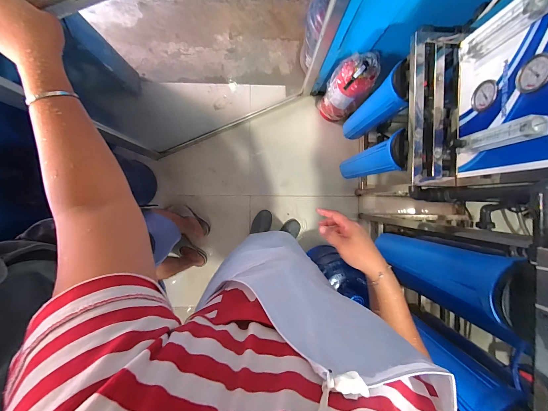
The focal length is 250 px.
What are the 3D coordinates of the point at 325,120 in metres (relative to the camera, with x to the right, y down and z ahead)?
(0.280, -0.457, 1.370)

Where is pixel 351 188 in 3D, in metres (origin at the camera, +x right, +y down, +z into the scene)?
(0.430, -0.093, 1.410)

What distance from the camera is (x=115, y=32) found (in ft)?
4.526

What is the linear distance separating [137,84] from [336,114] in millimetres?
996

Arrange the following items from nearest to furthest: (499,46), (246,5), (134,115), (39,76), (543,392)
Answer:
(39,76)
(543,392)
(499,46)
(134,115)
(246,5)

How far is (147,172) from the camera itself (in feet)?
4.255

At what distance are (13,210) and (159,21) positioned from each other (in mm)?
1266

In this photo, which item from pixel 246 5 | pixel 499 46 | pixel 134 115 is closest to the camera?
pixel 499 46

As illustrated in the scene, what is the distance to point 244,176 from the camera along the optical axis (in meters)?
1.360

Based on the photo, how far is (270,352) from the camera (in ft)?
0.654

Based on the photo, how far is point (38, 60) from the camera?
31.2cm

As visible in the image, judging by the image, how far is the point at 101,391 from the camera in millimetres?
136

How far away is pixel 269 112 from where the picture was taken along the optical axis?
135.2 centimetres

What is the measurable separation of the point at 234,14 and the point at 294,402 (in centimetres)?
171.3

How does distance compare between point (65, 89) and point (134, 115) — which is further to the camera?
point (134, 115)

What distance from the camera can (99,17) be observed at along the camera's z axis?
137.6cm

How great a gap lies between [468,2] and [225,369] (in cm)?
102.5

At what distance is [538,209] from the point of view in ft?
1.342

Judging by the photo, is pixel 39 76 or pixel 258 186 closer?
pixel 39 76

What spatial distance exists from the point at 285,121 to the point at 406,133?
754 millimetres

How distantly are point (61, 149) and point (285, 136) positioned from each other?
1143 millimetres

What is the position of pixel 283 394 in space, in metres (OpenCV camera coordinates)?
(0.006, 0.126, 0.169)

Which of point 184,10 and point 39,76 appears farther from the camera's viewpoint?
point 184,10
